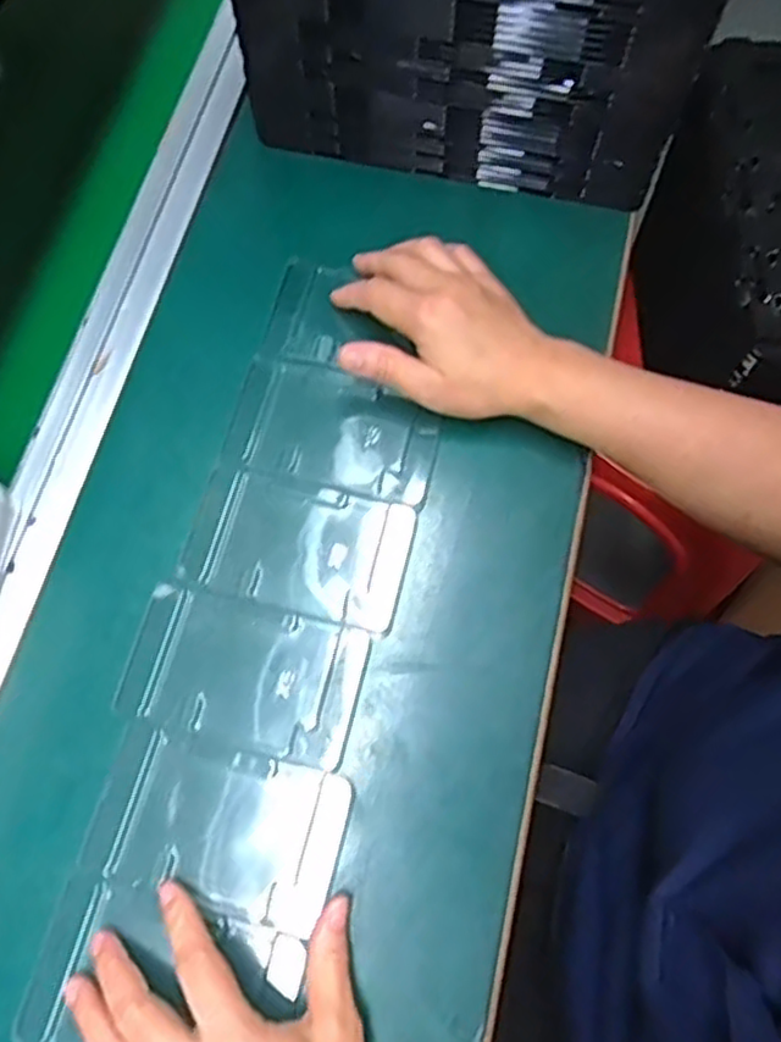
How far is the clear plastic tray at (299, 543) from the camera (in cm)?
46.4
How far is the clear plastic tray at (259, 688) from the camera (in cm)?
44.0
